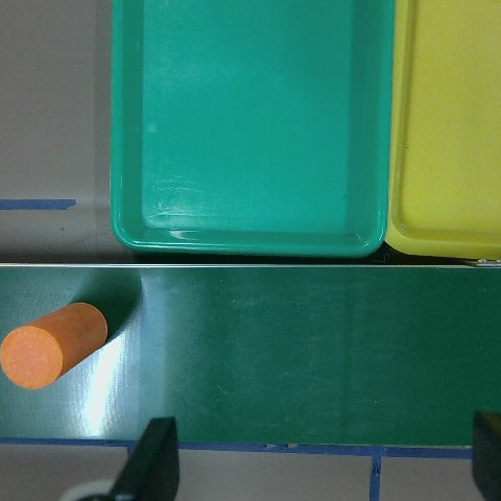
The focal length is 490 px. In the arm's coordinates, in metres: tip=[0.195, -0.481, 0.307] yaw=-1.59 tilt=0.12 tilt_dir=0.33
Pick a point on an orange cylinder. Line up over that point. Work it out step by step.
Orange cylinder: at (44, 349)
Where the gripper would land: (313, 319)
Offset right in the picture ≈ -0.185 m
Offset up in the picture ≈ -0.007 m
Picture right, in the arm's axes = (cos(yaw), sin(yaw)) = (cos(-1.59), sin(-1.59)) = (-0.019, -1.000)
Picture up, in the arm's axes = (-sin(yaw), cos(yaw)) = (1.000, -0.019)
Move = offset right · picture right + offset up · picture up = -0.185 · (-0.019, -1.000) + (-0.007) · (1.000, -0.019) = (-0.003, 0.185) m
Target = tip + move = (0.195, -0.481) + (-0.003, 0.185) = (0.192, -0.296) m
Length of the move = √((-0.003)² + 0.185²) = 0.185 m
Lined up to begin with (within 0.02 m)? 0.185 ≥ 0.02, so no
